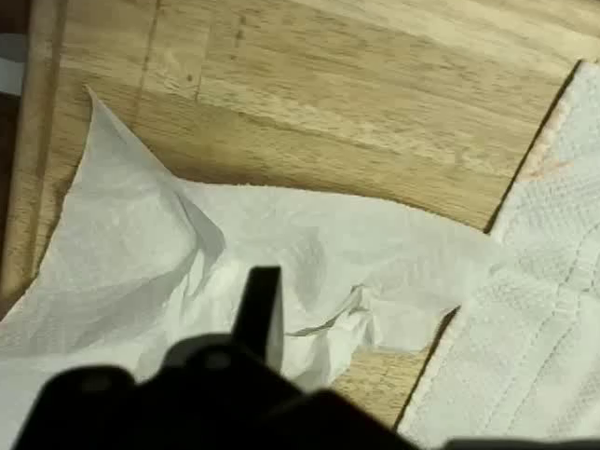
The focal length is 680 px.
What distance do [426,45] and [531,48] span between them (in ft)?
0.196

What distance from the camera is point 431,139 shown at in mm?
389

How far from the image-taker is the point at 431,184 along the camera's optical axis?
40.1 cm

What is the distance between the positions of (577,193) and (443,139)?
9.1cm

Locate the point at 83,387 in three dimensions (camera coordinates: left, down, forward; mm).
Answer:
(33, 25, 108)

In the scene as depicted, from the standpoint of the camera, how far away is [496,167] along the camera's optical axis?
0.398 meters

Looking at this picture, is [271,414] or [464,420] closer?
[271,414]

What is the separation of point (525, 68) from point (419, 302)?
6.08 inches

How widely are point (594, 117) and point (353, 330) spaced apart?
19.0 cm

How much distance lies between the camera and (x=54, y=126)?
0.378 m

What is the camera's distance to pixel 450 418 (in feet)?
1.533

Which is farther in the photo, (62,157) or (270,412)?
(62,157)

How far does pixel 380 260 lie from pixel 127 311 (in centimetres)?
14.6

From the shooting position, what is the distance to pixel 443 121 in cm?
38.6

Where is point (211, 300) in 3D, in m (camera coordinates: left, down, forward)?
(0.049, 0.042, 0.389)

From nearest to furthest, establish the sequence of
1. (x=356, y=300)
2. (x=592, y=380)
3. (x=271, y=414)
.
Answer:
(x=271, y=414)
(x=356, y=300)
(x=592, y=380)

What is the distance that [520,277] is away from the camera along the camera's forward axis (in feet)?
1.390

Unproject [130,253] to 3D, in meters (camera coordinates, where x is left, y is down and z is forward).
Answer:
(0.095, 0.016, 0.395)

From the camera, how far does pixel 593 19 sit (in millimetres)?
367

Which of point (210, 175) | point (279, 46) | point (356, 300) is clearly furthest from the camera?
point (356, 300)

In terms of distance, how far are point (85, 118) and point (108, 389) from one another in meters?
0.294

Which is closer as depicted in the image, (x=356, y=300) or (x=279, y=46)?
(x=279, y=46)

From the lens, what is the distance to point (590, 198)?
15.97 inches
